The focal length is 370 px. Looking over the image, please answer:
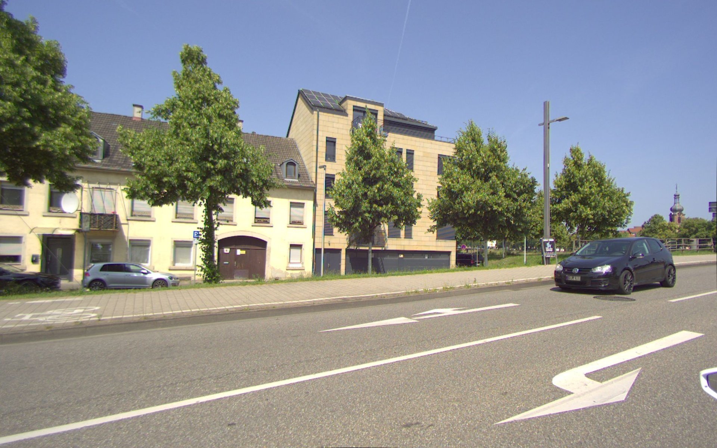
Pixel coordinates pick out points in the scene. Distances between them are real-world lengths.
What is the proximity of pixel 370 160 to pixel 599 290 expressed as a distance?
957 centimetres

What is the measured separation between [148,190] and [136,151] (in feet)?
4.56

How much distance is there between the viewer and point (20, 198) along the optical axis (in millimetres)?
24763

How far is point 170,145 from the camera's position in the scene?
514 inches

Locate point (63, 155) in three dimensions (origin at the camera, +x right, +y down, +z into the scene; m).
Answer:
(-9.73, -2.22, 12.02)

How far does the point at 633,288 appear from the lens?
9.85 m

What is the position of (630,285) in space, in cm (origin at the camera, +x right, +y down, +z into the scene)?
(718, 151, 982)

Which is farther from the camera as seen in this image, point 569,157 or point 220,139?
point 569,157

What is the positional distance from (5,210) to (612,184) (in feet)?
113

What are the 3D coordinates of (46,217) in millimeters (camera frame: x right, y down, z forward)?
(-17432, -471, 20393)

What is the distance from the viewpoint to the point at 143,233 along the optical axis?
22.3 meters

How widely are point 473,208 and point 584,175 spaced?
946cm

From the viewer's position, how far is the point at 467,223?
2069 cm

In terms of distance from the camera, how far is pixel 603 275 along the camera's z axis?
9.85m

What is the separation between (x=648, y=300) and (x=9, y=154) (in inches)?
828

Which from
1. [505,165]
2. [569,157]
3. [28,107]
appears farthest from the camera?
[569,157]

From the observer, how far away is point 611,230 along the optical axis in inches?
940

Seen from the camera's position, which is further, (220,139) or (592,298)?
(220,139)

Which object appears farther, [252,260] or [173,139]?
[252,260]

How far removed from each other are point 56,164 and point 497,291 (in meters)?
13.8

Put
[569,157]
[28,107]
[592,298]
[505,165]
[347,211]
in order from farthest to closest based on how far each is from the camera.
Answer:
[569,157] → [505,165] → [347,211] → [28,107] → [592,298]

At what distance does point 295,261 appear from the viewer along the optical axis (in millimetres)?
26182

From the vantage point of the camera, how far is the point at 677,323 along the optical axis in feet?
20.0
